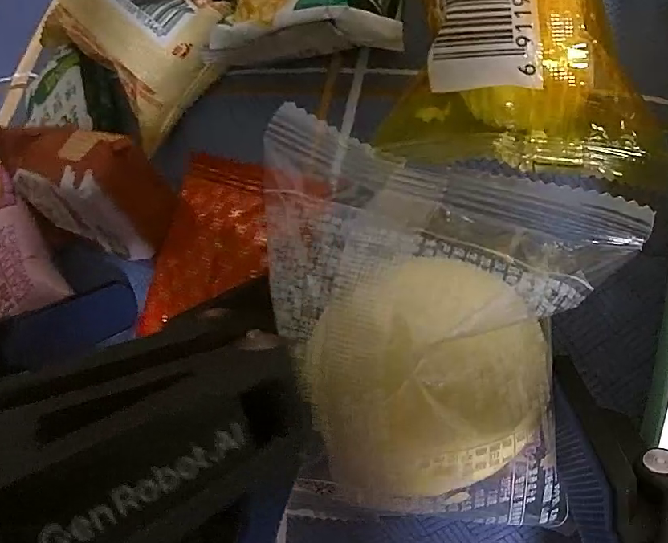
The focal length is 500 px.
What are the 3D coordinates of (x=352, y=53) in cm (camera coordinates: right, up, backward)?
(0.4, 7.1, -15.1)

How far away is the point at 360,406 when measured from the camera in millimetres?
95

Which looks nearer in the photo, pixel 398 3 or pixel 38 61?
pixel 398 3

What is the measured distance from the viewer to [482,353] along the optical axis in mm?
91

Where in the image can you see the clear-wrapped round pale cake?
[422,378]

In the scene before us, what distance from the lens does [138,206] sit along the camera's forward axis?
15.1cm

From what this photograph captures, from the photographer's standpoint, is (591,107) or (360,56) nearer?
(591,107)

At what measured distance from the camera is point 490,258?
0.10m

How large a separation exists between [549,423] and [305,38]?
123 mm

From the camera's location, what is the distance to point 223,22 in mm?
149

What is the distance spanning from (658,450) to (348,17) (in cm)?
12.7

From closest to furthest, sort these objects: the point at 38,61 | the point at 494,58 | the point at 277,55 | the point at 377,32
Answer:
1. the point at 494,58
2. the point at 377,32
3. the point at 277,55
4. the point at 38,61

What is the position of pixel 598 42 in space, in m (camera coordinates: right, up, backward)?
(0.058, 0.052, -0.091)

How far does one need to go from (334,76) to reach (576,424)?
0.13m

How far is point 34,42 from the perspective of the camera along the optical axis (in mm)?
252

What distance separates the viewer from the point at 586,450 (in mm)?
77

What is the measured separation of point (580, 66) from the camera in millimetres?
88

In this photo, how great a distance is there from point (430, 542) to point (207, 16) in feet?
0.60
